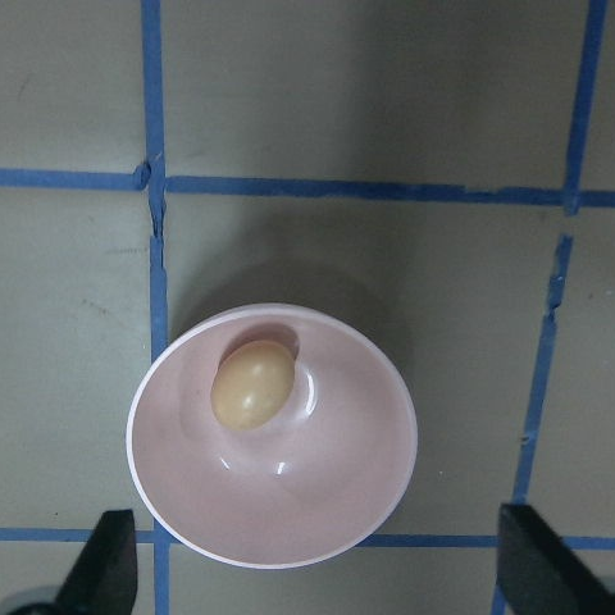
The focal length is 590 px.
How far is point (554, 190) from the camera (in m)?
0.34
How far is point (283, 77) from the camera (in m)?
0.32
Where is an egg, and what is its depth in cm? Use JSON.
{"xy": [253, 385], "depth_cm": 32.8}
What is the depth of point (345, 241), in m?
0.35
